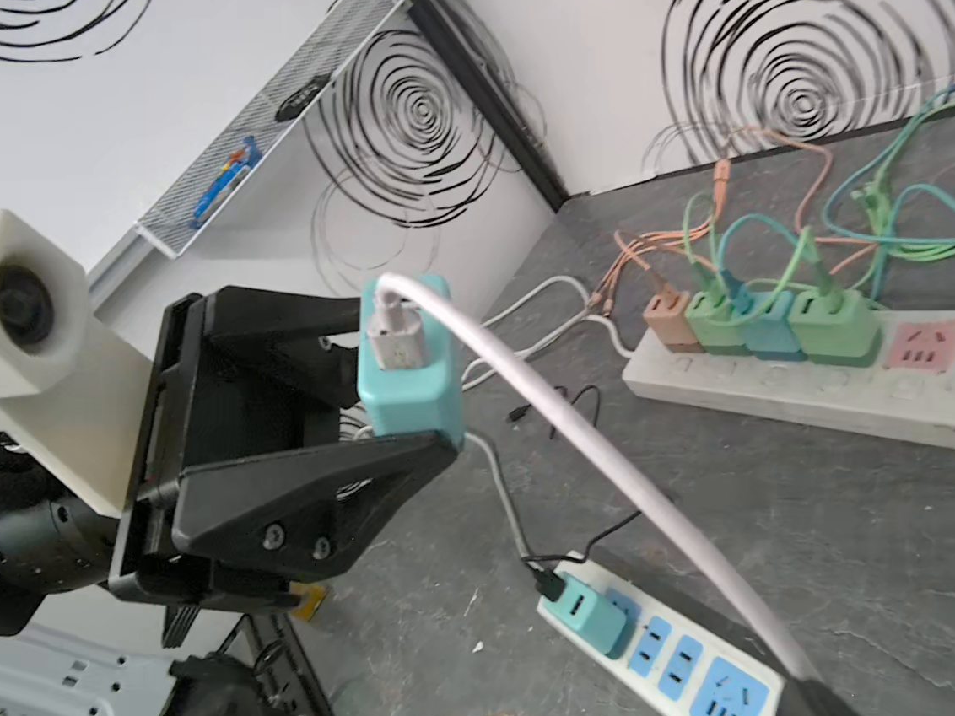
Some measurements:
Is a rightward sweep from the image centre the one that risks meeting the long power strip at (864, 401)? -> yes
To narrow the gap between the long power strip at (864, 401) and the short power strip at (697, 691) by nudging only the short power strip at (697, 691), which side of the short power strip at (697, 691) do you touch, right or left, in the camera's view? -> left
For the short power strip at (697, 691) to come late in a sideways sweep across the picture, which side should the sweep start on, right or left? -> left
